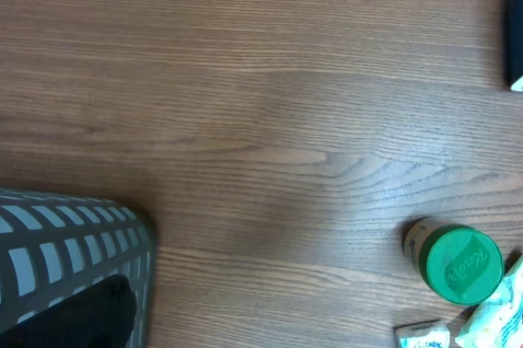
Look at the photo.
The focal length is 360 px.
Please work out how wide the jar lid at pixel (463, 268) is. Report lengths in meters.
0.064

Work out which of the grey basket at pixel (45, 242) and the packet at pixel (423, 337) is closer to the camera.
grey basket

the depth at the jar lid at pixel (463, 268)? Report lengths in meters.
0.297

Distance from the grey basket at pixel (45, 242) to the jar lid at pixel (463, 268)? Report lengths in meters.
0.299

